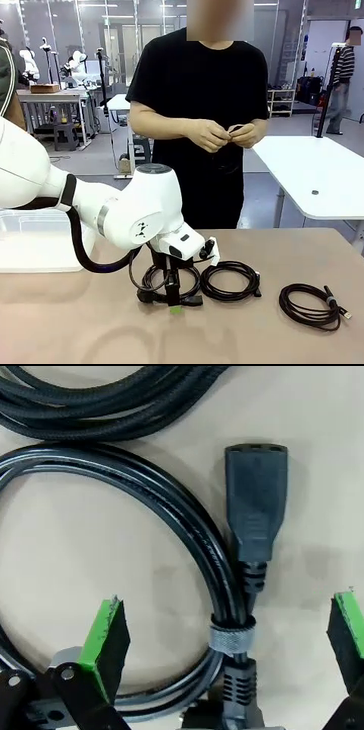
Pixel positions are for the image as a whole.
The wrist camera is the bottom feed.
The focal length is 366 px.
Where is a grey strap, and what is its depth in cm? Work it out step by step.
Pixel: (232, 638)
Endpoints: (209, 639), (252, 640)
Span in pixels = √((252 − 209)² + (640 − 639)²) = 43 px
True span ≈ 1.8 cm
Distance = focal length × true span ÷ span in pixels = 366 × 1.8 ÷ 43 = 15.3 cm
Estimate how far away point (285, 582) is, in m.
0.156
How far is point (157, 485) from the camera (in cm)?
13.7
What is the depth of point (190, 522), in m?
0.138
